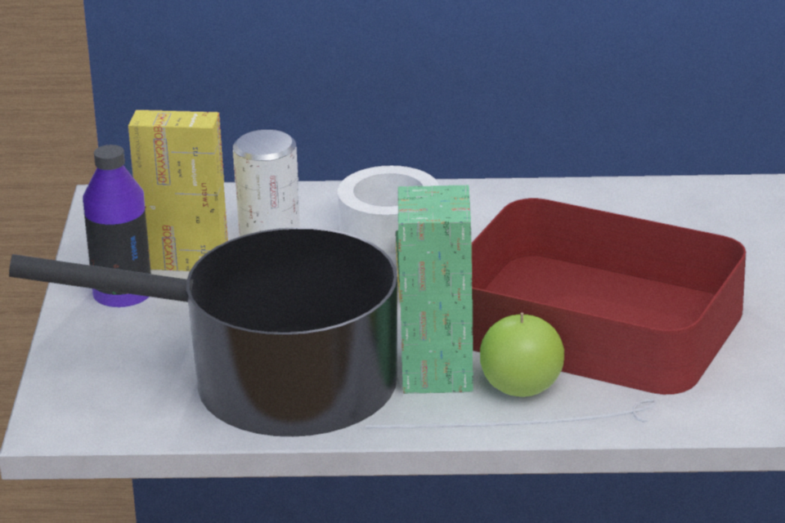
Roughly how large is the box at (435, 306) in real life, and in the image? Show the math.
Real span ≈ 20.1 cm
Edge pixels: (433, 185), (438, 392)
Span in pixels = √((438 − 433)² + (392 − 185)²) = 207 px
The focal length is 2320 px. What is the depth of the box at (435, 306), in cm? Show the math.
Depth = focal length × real span ÷ span in pixels = 2320 × 20.1 ÷ 207 = 225.3 cm
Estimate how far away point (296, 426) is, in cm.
216.8
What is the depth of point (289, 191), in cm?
243.8
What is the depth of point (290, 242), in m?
2.29
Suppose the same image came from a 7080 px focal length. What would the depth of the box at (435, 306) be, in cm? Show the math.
Depth = focal length × real span ÷ span in pixels = 7080 × 20.1 ÷ 207 = 687.5 cm
